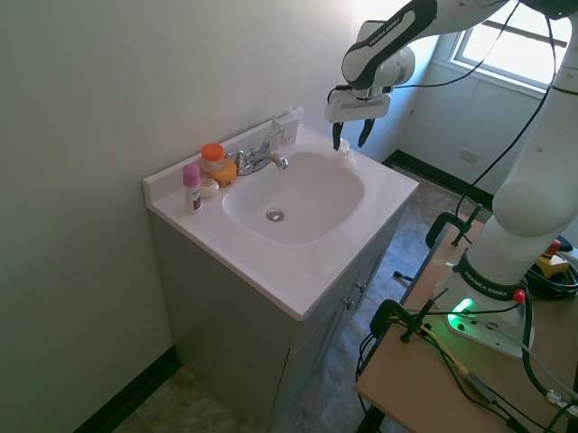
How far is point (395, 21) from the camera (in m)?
0.693
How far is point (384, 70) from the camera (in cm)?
80.1
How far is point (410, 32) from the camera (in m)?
0.675
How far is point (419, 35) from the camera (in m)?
0.682
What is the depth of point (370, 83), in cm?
81.1
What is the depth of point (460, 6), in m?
0.623
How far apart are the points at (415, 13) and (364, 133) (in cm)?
43.2
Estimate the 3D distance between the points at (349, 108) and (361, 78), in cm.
18.6
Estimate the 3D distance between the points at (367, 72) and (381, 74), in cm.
4.5
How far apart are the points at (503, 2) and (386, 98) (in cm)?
41.2
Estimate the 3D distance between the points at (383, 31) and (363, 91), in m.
0.223
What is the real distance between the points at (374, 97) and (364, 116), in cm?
5.8
